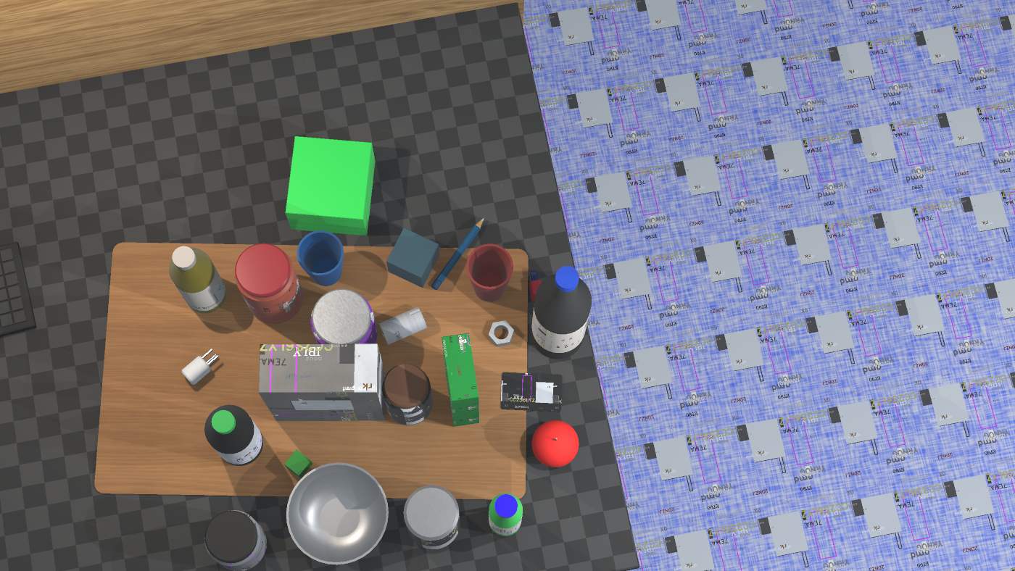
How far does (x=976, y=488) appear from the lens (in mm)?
3070

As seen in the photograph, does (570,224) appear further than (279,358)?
Yes

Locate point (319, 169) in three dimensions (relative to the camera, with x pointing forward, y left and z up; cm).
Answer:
(242.5, 26.8, 16.6)

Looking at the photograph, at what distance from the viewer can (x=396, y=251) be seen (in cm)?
241.8

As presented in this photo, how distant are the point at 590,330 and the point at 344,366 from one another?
98.2 centimetres

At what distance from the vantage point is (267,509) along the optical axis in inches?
93.60

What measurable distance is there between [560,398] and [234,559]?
1.661ft

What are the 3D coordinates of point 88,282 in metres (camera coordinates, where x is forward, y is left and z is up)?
(2.461, 0.604, 0.005)

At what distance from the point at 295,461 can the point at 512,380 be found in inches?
12.82

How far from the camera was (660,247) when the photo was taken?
10.441ft

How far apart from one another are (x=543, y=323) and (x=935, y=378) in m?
1.13

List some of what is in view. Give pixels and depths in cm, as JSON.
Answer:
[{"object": "jar", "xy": [235, 540], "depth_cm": 227.2}, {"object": "can", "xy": [432, 517], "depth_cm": 226.5}]

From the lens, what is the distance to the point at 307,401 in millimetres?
2271

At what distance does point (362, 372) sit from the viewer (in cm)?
222.5

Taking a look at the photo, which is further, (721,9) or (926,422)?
(721,9)

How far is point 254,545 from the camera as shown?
2.27m

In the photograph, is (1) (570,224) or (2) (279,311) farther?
(1) (570,224)

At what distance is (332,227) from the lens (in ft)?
8.06
